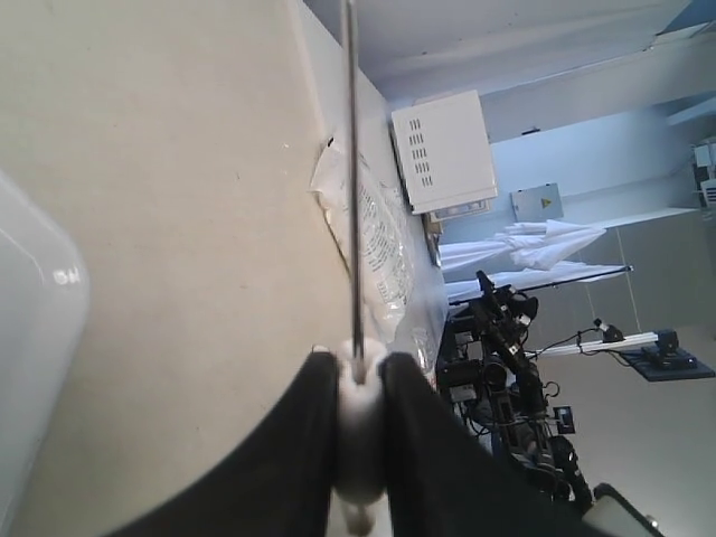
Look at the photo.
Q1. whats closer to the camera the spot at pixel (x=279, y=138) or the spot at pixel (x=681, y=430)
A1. the spot at pixel (x=279, y=138)

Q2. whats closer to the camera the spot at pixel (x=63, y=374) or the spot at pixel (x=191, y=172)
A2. the spot at pixel (x=63, y=374)

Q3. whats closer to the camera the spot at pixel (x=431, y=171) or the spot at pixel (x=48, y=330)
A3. the spot at pixel (x=48, y=330)

